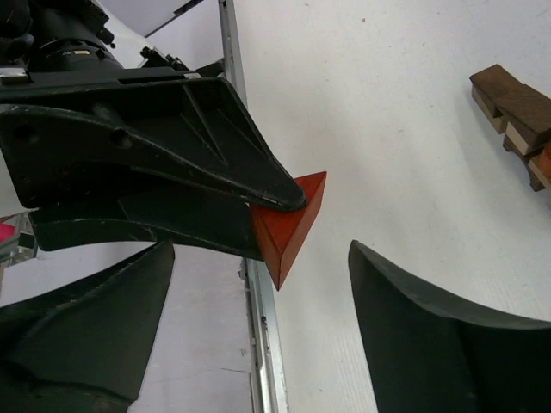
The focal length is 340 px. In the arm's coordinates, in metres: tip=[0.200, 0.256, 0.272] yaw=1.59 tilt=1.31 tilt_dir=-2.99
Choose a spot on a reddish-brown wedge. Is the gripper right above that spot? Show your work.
Reddish-brown wedge: pixel (288, 219)
Spot straight below the gripper: (265, 250)
Offset right in the image ≈ 0.013 m
Offset up in the image ≈ 0.012 m
Image right, in the arm's axes = (cos(yaw), sin(yaw)) = (cos(1.59), sin(1.59)) = (-0.019, 1.000)
Image up, in the arm's axes = (-sin(yaw), cos(yaw)) = (-1.000, -0.019)
Move = offset right × image right + offset up × image up = 0.013 × (-0.019, 1.000) + 0.012 × (-1.000, -0.019) = (-0.012, 0.013) m
Target = tip + move = (0.200, 0.256) + (-0.012, 0.013) = (0.188, 0.269) m
Length of the move = √((-0.012)² + 0.013²) = 0.018 m
Lined up (within 0.02 m)? 0.018 < 0.02, so yes
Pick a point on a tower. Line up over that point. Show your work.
Tower: pixel (516, 120)
Spot straight below the gripper: (265, 250)
Offset right in the image ≈ 0.152 m
Offset up in the image ≈ 0.141 m
Image right, in the arm's axes = (cos(yaw), sin(yaw)) = (cos(1.59), sin(1.59)) = (-0.019, 1.000)
Image up, in the arm's axes = (-sin(yaw), cos(yaw)) = (-1.000, -0.019)
Move = offset right × image right + offset up × image up = 0.152 × (-0.019, 1.000) + 0.141 × (-1.000, -0.019) = (-0.144, 0.149) m
Target = tip + move = (0.200, 0.256) + (-0.144, 0.149) = (0.056, 0.405) m
Length of the move = √((-0.144)² + 0.149²) = 0.207 m
Already lined up (within 0.02 m)? 0.207 ≥ 0.02, so no
